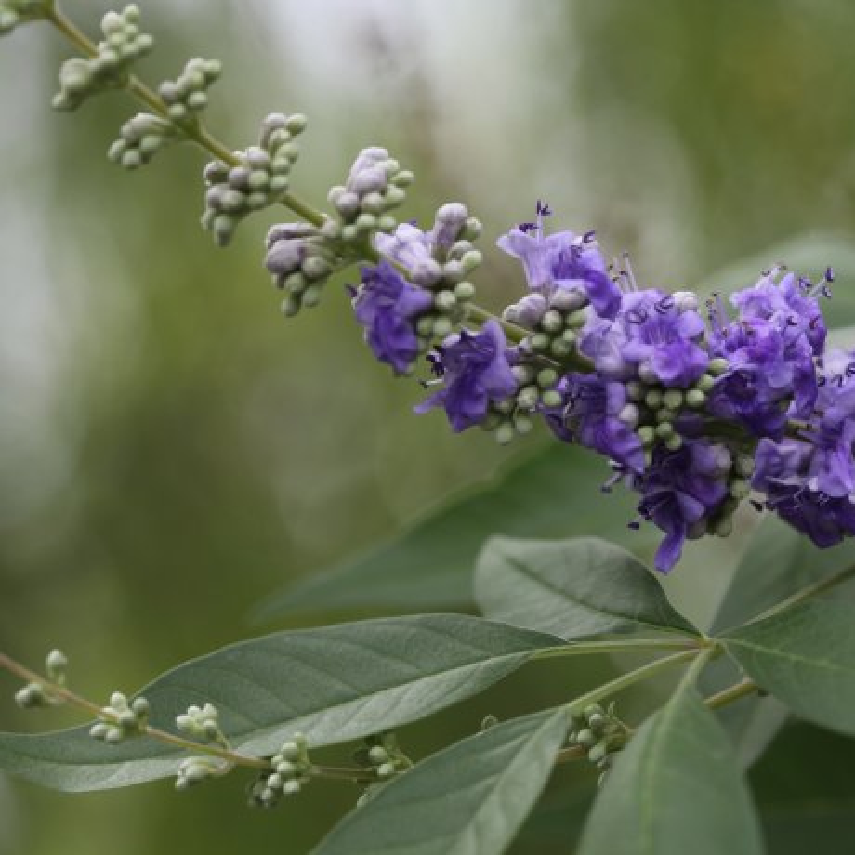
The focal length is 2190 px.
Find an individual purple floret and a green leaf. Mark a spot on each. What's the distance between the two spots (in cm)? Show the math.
Individual purple floret: pixel (391, 315), depth ≈ 16.6 cm
Green leaf: pixel (463, 532), depth ≈ 24.3 cm
Offset in the image plane ≈ 2.0 cm
Depth offset = 24.3 − 16.6 = 7.7 cm
Straight-line distance = √(offset in the image plane² + depth offset²) = √(2.0² + 7.7²) = 8.0 cm
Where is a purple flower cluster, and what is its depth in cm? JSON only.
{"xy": [683, 383], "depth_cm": 16.9}
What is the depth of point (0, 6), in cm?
16.3
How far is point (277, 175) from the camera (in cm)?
16.4
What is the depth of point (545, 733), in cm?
16.5
